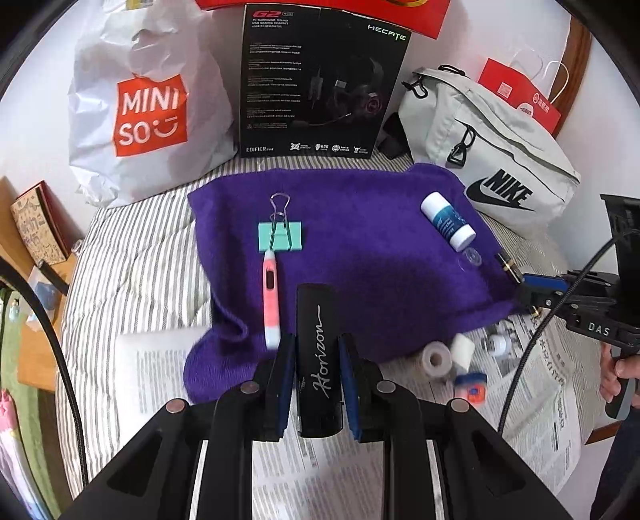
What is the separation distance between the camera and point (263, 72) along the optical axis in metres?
0.215

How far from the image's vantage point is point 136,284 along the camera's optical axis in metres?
0.199

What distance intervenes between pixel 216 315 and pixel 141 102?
219 millimetres

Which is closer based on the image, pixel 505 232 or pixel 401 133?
pixel 505 232

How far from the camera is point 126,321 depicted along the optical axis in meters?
0.177

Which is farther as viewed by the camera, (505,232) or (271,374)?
(505,232)

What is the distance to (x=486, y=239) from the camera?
26.5 cm

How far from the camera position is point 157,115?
16.0cm

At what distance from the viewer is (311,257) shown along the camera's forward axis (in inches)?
9.31

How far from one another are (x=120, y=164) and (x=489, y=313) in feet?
1.376

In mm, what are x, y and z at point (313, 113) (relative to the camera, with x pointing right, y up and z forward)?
(-5, 225, 282)

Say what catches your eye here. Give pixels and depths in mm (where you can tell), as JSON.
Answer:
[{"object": "Nike bag", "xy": [492, 160], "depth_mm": 268}, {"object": "small white cap", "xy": [498, 344], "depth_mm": 197}, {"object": "pink pen-like stick", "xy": [271, 296], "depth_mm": 192}, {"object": "newspaper", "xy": [540, 400]}, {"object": "white charger plug", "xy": [462, 350], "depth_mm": 181}, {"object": "blue-lidded jar", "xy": [472, 388], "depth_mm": 169}]

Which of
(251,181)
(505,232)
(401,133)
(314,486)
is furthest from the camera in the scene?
(401,133)

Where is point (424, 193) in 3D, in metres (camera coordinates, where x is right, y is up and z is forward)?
(0.151, 0.118, 0.306)

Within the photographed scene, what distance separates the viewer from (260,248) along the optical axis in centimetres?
22.8

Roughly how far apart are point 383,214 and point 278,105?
0.654 feet

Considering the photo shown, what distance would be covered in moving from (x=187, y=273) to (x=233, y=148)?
20.2cm

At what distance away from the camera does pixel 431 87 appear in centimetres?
26.5
